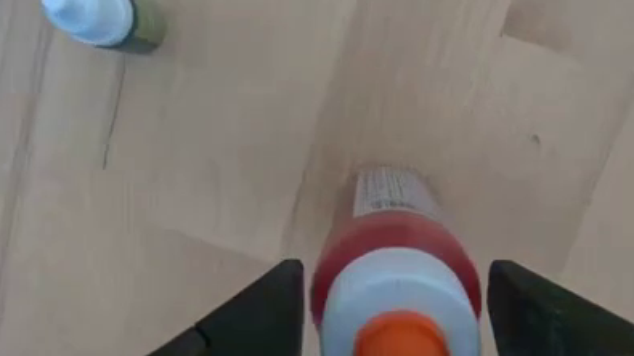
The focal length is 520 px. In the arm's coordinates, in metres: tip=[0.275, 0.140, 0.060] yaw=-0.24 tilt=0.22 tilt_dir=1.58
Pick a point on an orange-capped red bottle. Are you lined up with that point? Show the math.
Orange-capped red bottle: pixel (398, 313)
Going straight down, the gripper lands at: (388, 288)
Gap right in the picture ≈ 0.001 m
Gap up in the picture ≈ 0.005 m (measured parallel to the ground, though from here the point appears below the landing spot)
Picture right, in the arm's axes = (cos(yaw), sin(yaw)) = (cos(-0.24), sin(-0.24)) = (0.971, -0.238)
Picture up, in the arm's axes = (-sin(yaw), cos(yaw)) = (0.238, 0.971)
Move = gap right × picture right + gap up × picture up = 0.001 × (0.971, -0.238) + 0.005 × (0.238, 0.971) = (0.002, 0.005) m
Target = tip + move = (0.275, 0.140) + (0.002, 0.005) = (0.277, 0.145) m
Length of the move = √(0.002² + 0.005²) = 0.005 m
Lined up (within 0.02 m)? 0.005 < 0.02, so yes
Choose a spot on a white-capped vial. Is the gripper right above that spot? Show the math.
White-capped vial: pixel (101, 12)
Going straight down, the gripper lands at: (388, 288)
Gap right in the picture ≈ -0.074 m
Gap up in the picture ≈ 0.062 m
Picture right, in the arm's axes = (cos(yaw), sin(yaw)) = (cos(-0.24), sin(-0.24)) = (0.971, -0.238)
Picture up, in the arm's axes = (-sin(yaw), cos(yaw)) = (0.238, 0.971)
Move = gap right × picture right + gap up × picture up = -0.074 × (0.971, -0.238) + 0.062 × (0.238, 0.971) = (-0.057, 0.078) m
Target = tip + move = (0.275, 0.140) + (-0.057, 0.078) = (0.218, 0.218) m
Length of the move = √((-0.057)² + 0.078²) = 0.097 m
Lined up (within 0.02 m)? 0.097 ≥ 0.02, so no
